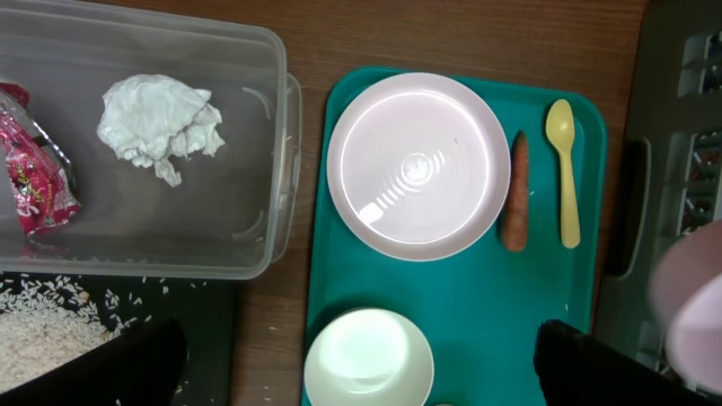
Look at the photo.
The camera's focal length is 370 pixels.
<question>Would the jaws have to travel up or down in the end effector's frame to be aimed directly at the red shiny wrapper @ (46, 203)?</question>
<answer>down</answer>
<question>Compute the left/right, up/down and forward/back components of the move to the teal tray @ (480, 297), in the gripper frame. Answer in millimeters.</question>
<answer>128 mm right, 192 mm down, 240 mm forward</answer>
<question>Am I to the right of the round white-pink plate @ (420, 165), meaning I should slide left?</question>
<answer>no</answer>
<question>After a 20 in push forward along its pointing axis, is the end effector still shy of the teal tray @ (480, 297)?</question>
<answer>no</answer>
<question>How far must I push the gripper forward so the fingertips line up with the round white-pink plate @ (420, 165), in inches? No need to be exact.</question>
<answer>11 in</answer>
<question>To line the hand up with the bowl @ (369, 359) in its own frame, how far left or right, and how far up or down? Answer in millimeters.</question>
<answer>8 mm right, 235 mm down</answer>
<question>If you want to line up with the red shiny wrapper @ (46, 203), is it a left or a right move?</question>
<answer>left</answer>
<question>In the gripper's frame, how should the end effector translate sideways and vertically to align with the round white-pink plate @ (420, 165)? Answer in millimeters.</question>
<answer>60 mm right, 58 mm down</answer>
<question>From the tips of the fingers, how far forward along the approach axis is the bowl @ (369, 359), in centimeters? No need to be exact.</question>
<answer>20 cm</answer>
